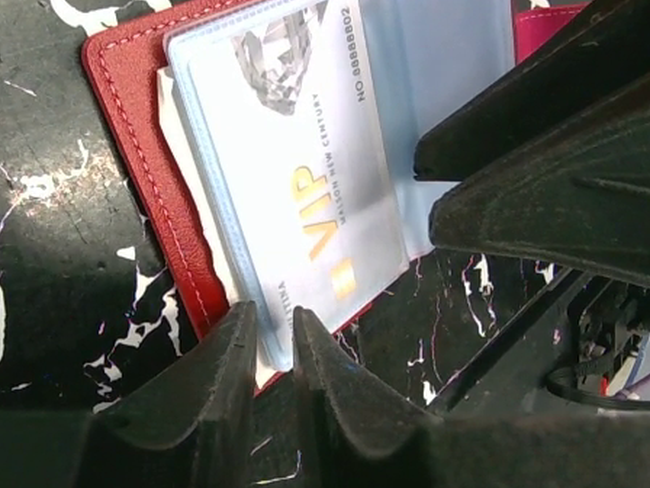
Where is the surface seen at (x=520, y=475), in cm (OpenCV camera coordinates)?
(1.1, 1.3, 3.3)

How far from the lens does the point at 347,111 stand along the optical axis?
15.7 centimetres

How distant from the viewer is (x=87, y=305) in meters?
0.125

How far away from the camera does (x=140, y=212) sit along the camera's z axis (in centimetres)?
12.9

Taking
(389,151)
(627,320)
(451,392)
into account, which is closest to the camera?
(389,151)

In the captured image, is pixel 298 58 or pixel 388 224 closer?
pixel 298 58

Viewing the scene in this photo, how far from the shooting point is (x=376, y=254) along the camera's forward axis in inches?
7.11

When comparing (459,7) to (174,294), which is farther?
(459,7)

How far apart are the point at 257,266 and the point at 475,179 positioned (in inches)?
2.30

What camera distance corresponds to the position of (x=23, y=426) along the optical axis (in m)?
0.032

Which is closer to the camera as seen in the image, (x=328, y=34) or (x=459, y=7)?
(x=328, y=34)

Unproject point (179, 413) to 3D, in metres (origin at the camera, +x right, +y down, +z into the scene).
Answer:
(-0.020, 0.023, 0.077)

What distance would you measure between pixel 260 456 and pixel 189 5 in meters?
0.131

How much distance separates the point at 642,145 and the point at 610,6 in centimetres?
4.4

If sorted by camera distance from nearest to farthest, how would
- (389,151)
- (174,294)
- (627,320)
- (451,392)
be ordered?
(174,294)
(389,151)
(451,392)
(627,320)

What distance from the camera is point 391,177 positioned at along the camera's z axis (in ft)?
0.582

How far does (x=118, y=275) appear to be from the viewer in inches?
5.05

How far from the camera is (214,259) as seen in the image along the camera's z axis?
0.140 m

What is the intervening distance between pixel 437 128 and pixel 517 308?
14.6 cm

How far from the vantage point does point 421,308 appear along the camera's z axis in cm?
22.3

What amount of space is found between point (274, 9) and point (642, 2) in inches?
3.60

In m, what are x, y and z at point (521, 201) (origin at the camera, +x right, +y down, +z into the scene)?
(0.047, -0.010, 0.142)
